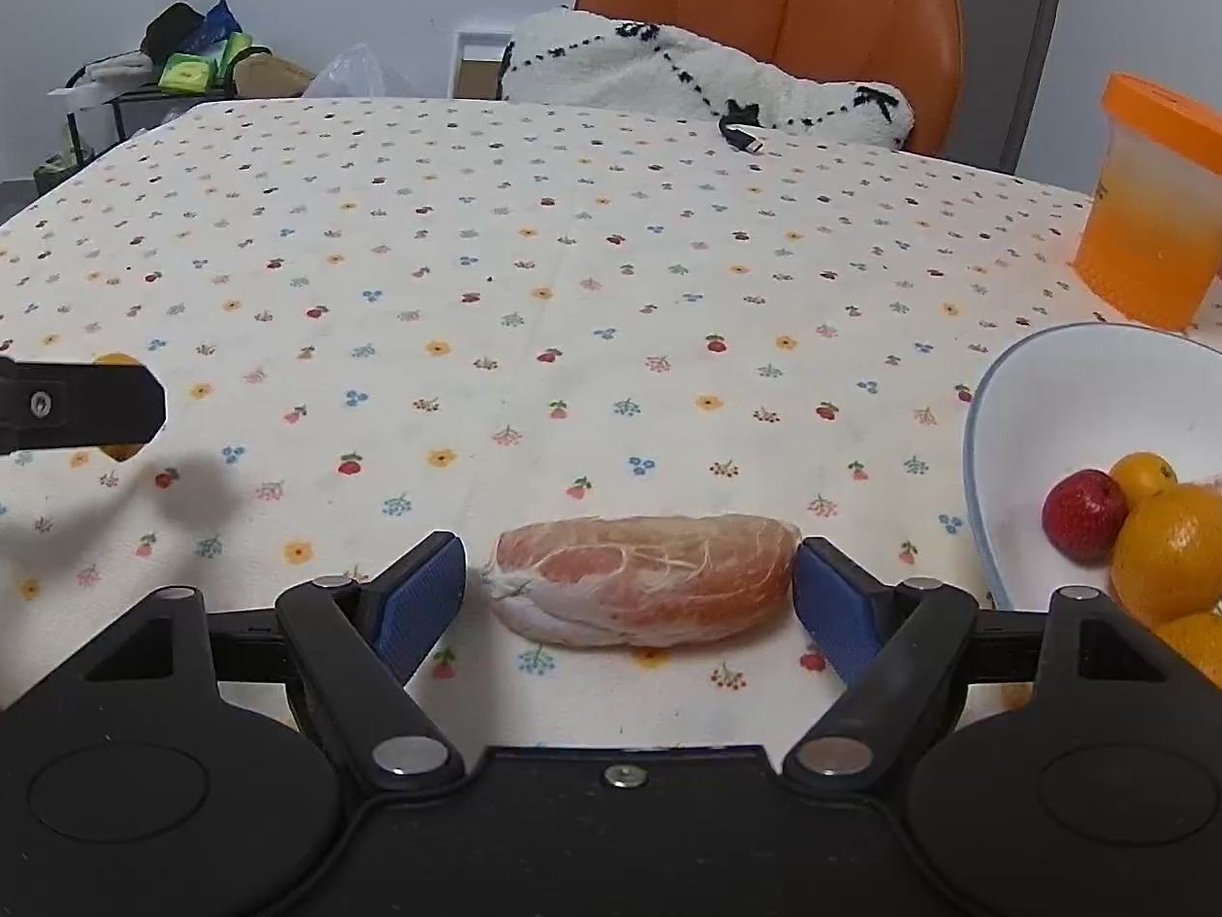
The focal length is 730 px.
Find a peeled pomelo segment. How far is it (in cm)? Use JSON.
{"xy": [644, 582], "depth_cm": 13.1}
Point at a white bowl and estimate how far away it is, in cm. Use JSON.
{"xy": [1187, 383], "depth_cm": 20.0}
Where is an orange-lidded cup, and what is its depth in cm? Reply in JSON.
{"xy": [1173, 199], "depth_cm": 25.9}
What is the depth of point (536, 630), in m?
0.139
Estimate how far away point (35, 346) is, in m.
0.214
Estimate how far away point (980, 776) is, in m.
0.050
